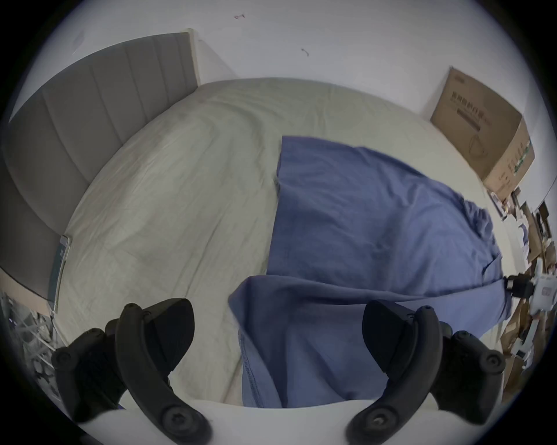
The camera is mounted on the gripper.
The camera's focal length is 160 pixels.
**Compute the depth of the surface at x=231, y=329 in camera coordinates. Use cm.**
roughly 12.4cm

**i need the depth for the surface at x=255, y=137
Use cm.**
roughly 27.6cm

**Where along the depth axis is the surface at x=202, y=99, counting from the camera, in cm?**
roughly 44.3cm

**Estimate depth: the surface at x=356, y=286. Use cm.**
roughly 14.6cm

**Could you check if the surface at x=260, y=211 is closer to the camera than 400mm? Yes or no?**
yes

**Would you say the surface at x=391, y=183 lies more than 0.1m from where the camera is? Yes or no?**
yes

